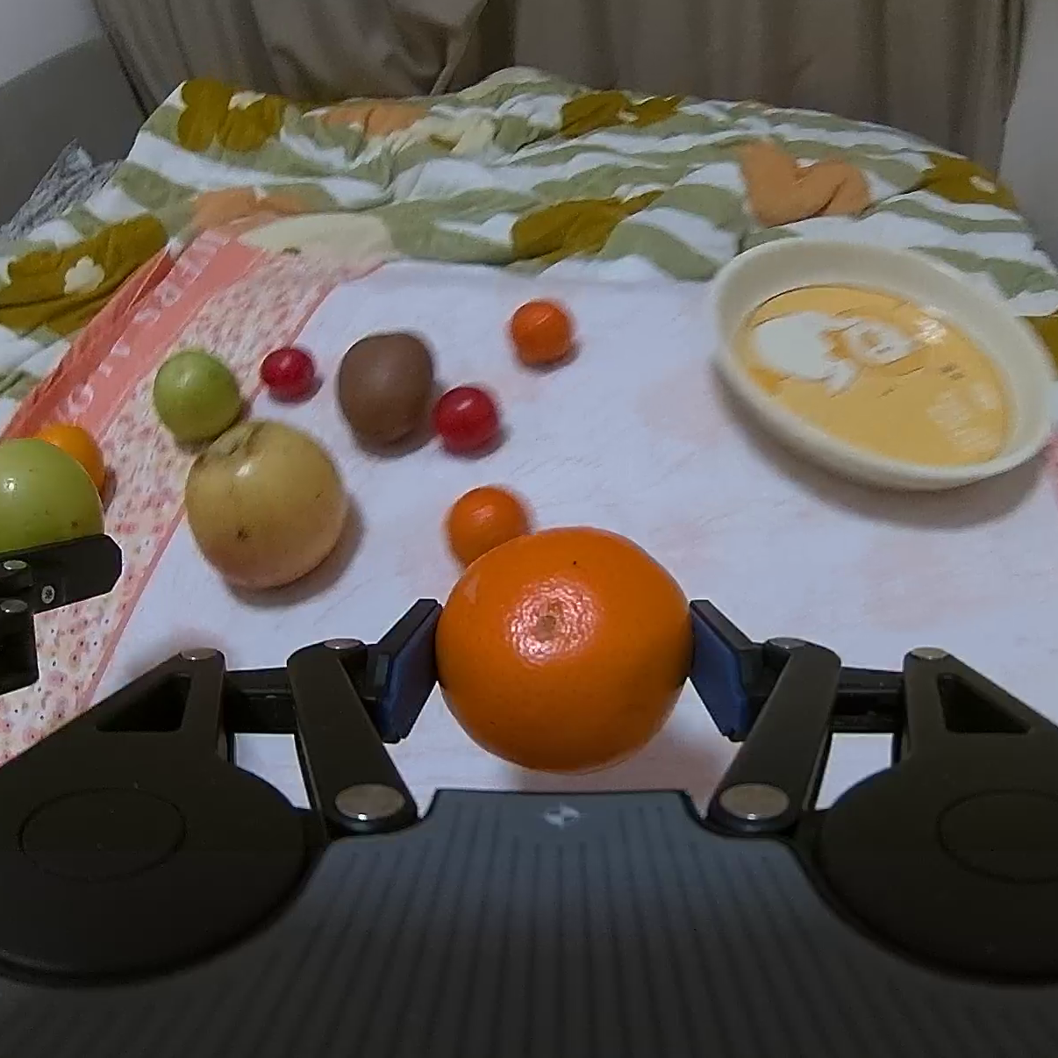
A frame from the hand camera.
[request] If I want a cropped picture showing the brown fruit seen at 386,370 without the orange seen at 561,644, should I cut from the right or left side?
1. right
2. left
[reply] 1
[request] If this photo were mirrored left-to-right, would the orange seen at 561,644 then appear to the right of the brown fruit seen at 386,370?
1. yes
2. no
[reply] 2
